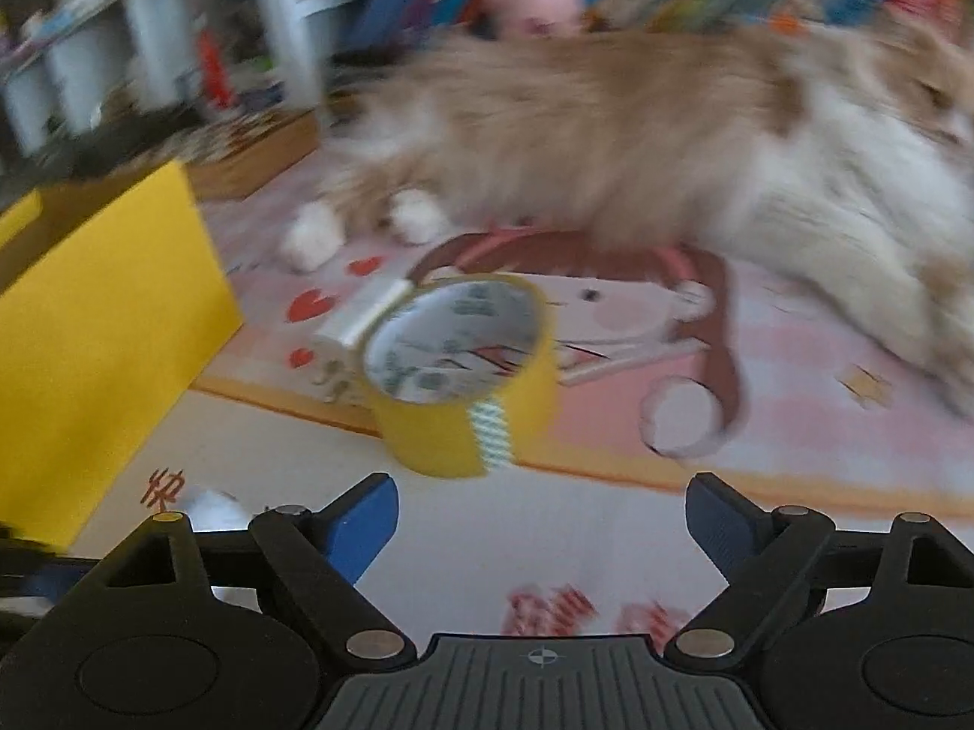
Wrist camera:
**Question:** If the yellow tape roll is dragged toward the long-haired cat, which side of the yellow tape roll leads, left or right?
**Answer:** Right.

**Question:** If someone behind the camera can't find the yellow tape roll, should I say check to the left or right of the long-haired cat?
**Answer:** Left.

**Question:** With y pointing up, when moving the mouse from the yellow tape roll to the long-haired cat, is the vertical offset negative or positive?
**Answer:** Positive.

